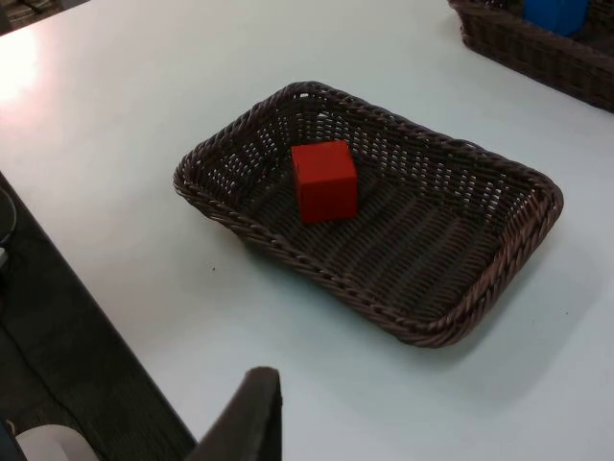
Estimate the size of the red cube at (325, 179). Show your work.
True size: about 6.9 cm
Opposite edges: (321, 142), (330, 220)
Size in the image = sqrt((330 - 321)^2 + (220 - 142)^2) = 79 px
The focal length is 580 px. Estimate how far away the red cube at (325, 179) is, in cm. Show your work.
Distance = focal length * true size / size in the image = 580 * 6.9 / 79 = 50.7 cm
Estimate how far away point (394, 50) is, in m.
0.730
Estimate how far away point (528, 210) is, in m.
0.466
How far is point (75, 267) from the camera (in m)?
0.527
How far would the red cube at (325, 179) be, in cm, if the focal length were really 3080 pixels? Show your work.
Distance = focal length * true size / size in the image = 3080 * 6.9 / 79 = 269.0 cm
